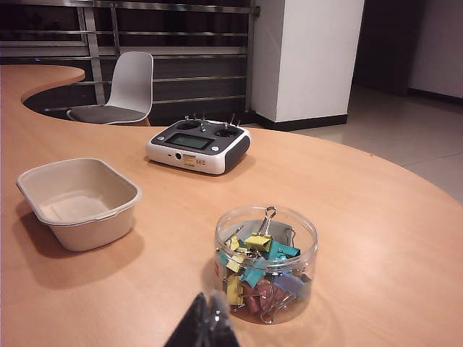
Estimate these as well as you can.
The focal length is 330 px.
### Forward gap along the tool axis between gripper tips and the clip tub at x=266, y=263? Roughly is fine. Say it as you would aloud.
one hundred thirty-four millimetres

### Should the TCP slide left or right to align with the clip tub?
right

